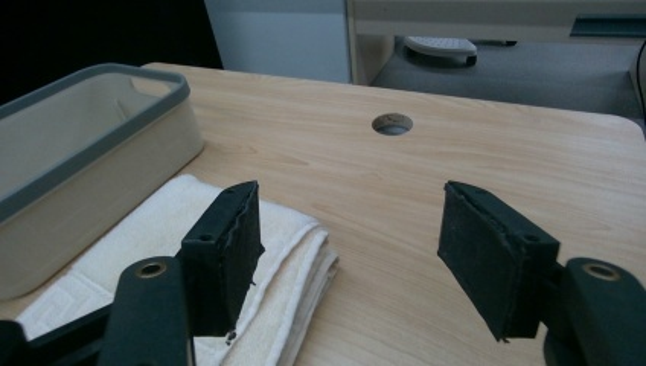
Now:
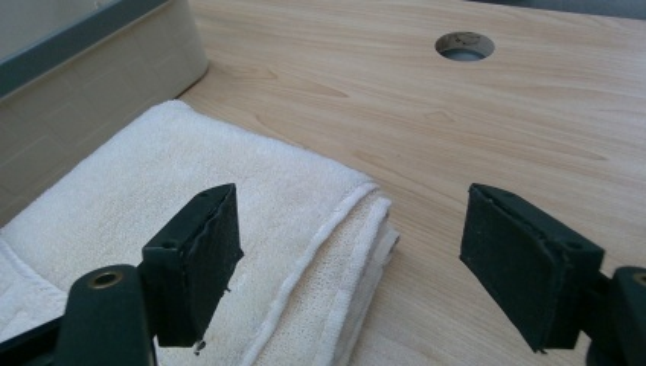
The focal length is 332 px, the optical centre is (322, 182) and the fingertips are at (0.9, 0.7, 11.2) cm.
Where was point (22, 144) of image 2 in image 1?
[75, 209]
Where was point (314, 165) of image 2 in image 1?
[280, 212]
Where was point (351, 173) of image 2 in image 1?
[302, 216]
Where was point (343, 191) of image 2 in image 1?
[297, 227]
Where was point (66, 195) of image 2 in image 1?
[119, 240]
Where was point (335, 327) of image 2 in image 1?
[293, 307]
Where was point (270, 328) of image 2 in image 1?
[253, 312]
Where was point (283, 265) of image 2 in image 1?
[261, 273]
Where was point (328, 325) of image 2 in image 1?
[288, 306]
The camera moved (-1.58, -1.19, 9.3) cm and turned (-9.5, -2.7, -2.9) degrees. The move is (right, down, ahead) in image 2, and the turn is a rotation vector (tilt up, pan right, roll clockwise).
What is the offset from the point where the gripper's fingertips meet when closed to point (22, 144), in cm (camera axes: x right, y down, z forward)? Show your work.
Match in image 1: (75, 209)
Lens distortion: small
Corrected for the turn = (75, 209) rotated by (9.5, 2.7, 2.9) degrees = (98, 142)
Shift in x = 98 - 22 = 76 px
Pixels from centre = 98 - 322 = -224 px
Depth = (focal length * move right - pixels from centre * move ahead) / shift = (332 * (-1.58) - (-224) * 9.3) / 76 = (-524.56 - (-2083.2)) / 76 = 1558.64 / 76 = 20.5 cm
Right of the camera ≈ -18.7 cm
Down from the camera ≈ -2.4 cm
Offset = (right, down, depth) - fingertips = (-18.7, -2.4, 20.5) - (0.9, 0.7, 11.2) = (-19.6, -3.1, 9.3) cm
Would closing now pinch that exact spot? no
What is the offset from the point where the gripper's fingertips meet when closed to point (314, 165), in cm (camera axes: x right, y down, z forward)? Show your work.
Match in image 1: (280, 212)
Lens distortion: small
Corrected for the turn = (280, 212) rotated by (9.5, 2.7, 2.9) degrees = (296, 155)
Shift in x = 296 - 314 = -18 px
Pixels from centre = 296 - 322 = -26 px
Depth = (focal length * move right - pixels from centre * move ahead) / shift = (332 * (-1.58) - (-26) * 9.3) / (-18) = (-524.56 - (-241.8)) / (-18) = -282.76 / (-18) = 15.7 cm
Right of the camera = (x - centre x) * depth / focal length = (314 - 322) * 15.7 / 332 = -0.4 cm
Down from the camera = (y - centre y) * depth / focal length = (165 - 182) * 15.7 / 332 = -0.8 cm
Offset = (right, down, depth) - fingertips = (-0.4, -0.8, 15.7) - (0.9, 0.7, 11.2) = (-1.3, -1.5, 4.5) cm
Would closing now pinch that exact spot? no
